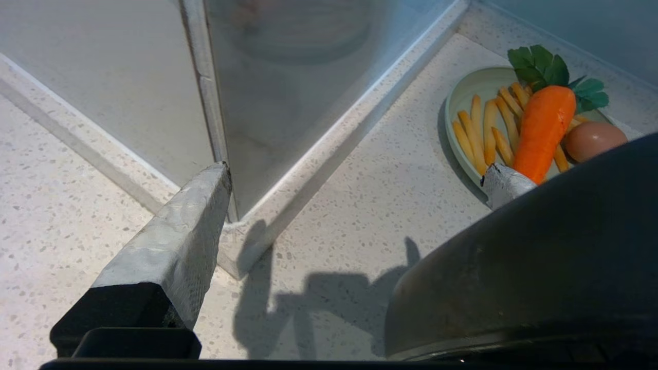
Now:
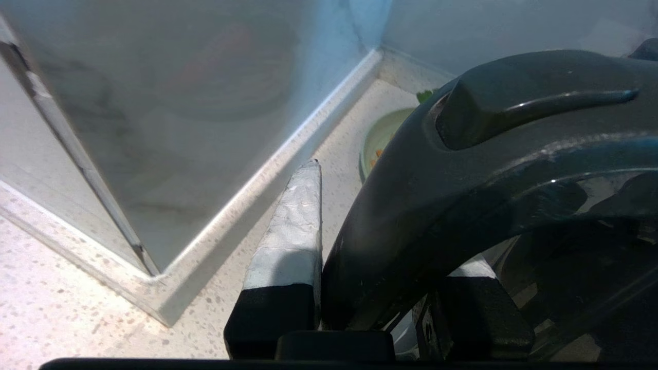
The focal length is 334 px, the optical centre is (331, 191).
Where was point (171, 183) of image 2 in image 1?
[274, 112]
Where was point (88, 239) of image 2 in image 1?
[160, 175]
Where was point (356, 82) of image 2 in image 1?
[441, 32]
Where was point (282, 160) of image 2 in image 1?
[363, 109]
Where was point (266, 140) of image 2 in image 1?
[355, 82]
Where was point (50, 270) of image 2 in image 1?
[114, 206]
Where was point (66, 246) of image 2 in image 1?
[135, 180]
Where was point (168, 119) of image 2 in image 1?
[294, 23]
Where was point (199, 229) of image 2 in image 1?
[279, 176]
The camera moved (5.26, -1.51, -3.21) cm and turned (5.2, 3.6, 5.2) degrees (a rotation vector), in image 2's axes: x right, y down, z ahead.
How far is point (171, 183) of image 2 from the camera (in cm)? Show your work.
Match in image 1: (274, 112)
Lens distortion: small
Without the rotation = (274, 112) rotated by (-5.2, -3.6, -5.2) degrees = (248, 149)
Parallax in x = 248 - 171 = 77 px
Pixels from centre = 248 - 331 = -83 px
Depth = (focal length × move right - pixels from centre × move ahead) / parallax = (334 × 5.26 - (-83) × (-3.21)) / 77 = (1756.84 - 266.43) / 77 = 1490.41 / 77 = 19.4 cm
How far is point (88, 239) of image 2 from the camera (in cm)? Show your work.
Match in image 1: (160, 175)
Lens distortion: small
Without the rotation = (160, 175) rotated by (-5.2, -3.6, -5.2) degrees = (133, 222)
Parallax in x = 133 - 88 = 45 px
Pixels from centre = 133 - 331 = -198 px
Depth = (focal length × move right - pixels from centre × move ahead) / parallax = (334 × 5.26 - (-198) × (-3.21)) / 45 = (1756.84 - 635.58) / 45 = 1121.26 / 45 = 24.9 cm
